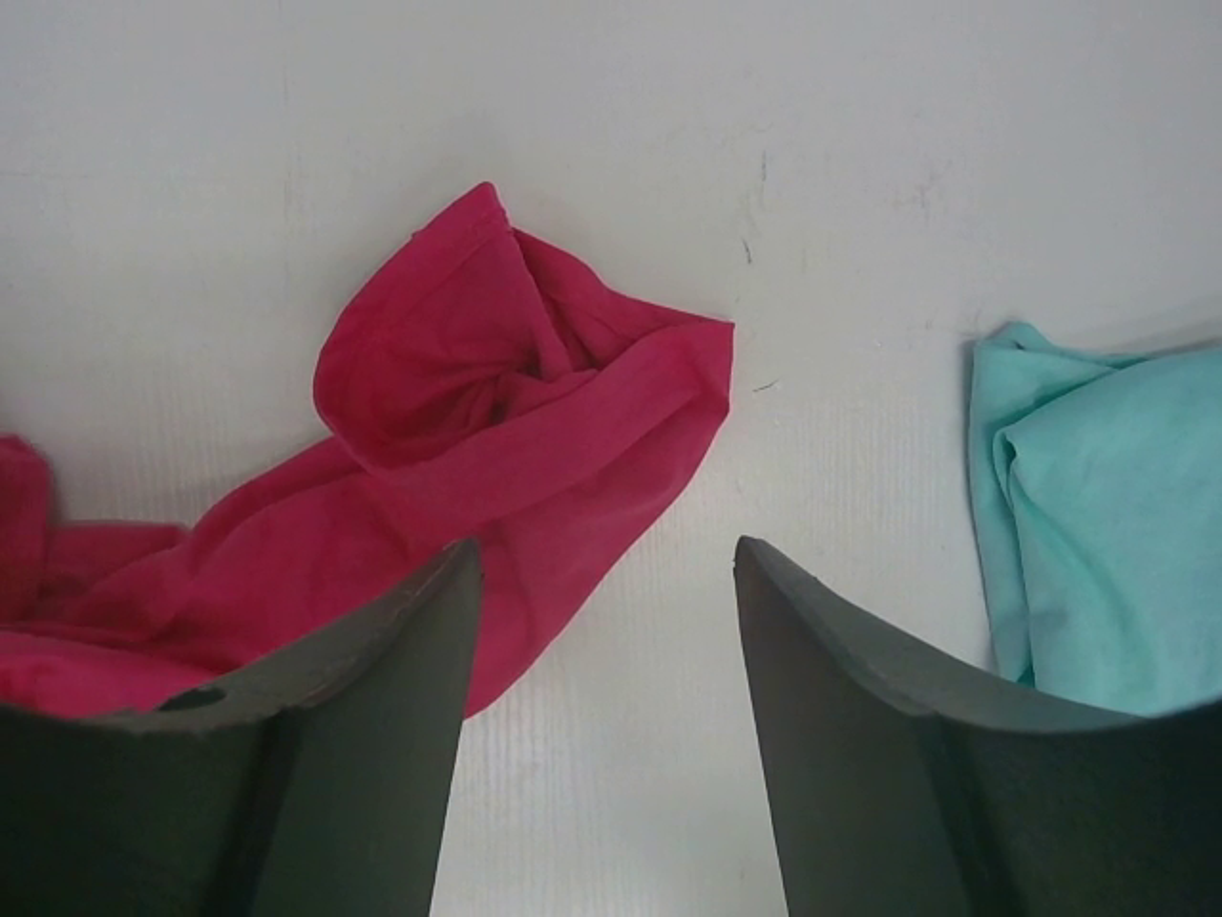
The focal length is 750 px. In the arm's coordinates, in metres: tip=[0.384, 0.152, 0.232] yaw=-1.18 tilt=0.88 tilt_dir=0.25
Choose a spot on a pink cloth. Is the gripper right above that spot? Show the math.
Pink cloth: at (516, 421)
Spot straight below the gripper: (545, 502)
Gap right in the image: about -0.012 m
Gap up in the image: about 0.035 m
Image right, in the arm's axes = (cos(yaw), sin(yaw)) = (cos(-1.18), sin(-1.18)) = (0.381, -0.925)
Image up, in the arm's axes = (-sin(yaw), cos(yaw)) = (0.925, 0.381)
Move = gap right * image right + gap up * image up = -0.012 * (0.381, -0.925) + 0.035 * (0.925, 0.381) = (0.028, 0.024) m
Target = tip + move = (0.384, 0.152) + (0.028, 0.024) = (0.412, 0.176) m
Distance to move = sqrt(0.028^2 + 0.024^2) = 0.037 m
Lined up (within 0.02 m)? 0.037 >= 0.02, so no
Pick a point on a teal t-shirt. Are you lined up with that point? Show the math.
Teal t-shirt: at (1108, 535)
Spot straight below the gripper: (545, 502)
Gap right in the image: about 0.275 m
Gap up in the image: about -0.019 m
Image right, in the arm's axes = (cos(yaw), sin(yaw)) = (cos(-1.18), sin(-1.18)) = (0.381, -0.925)
Image up, in the arm's axes = (-sin(yaw), cos(yaw)) = (0.925, 0.381)
Move = gap right * image right + gap up * image up = 0.275 * (0.381, -0.925) + (-0.019) * (0.925, 0.381) = (0.087, -0.262) m
Target = tip + move = (0.384, 0.152) + (0.087, -0.262) = (0.471, -0.110) m
Distance to move = sqrt(0.087^2 + (-0.262)^2) = 0.276 m
Lined up (within 0.02 m)? 0.276 >= 0.02, so no
